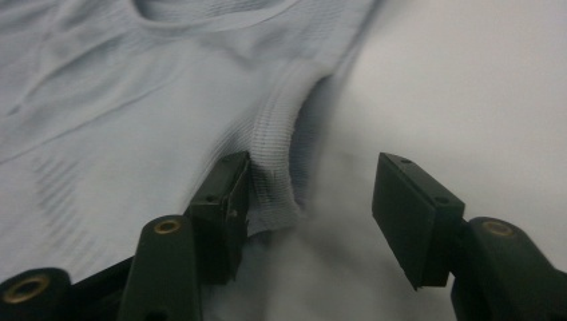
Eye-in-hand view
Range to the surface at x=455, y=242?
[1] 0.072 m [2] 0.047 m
1
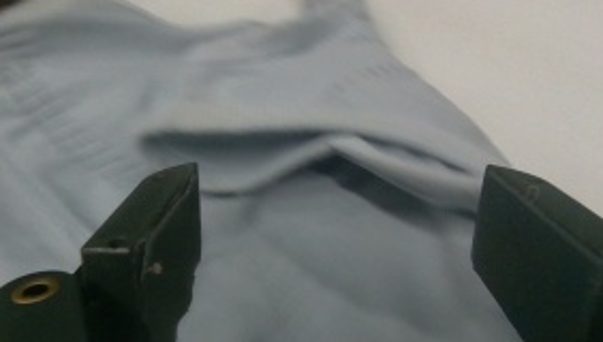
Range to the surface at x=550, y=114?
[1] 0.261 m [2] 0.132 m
1
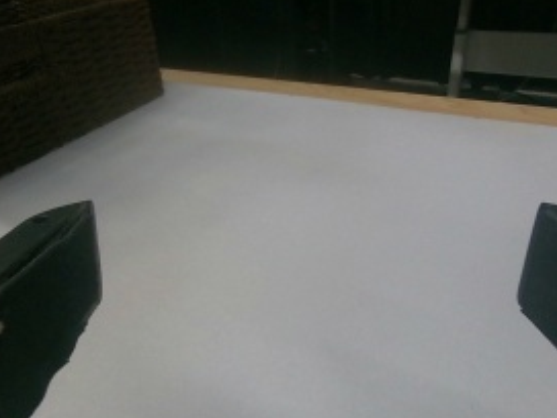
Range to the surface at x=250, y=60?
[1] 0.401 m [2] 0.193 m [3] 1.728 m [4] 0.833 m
3
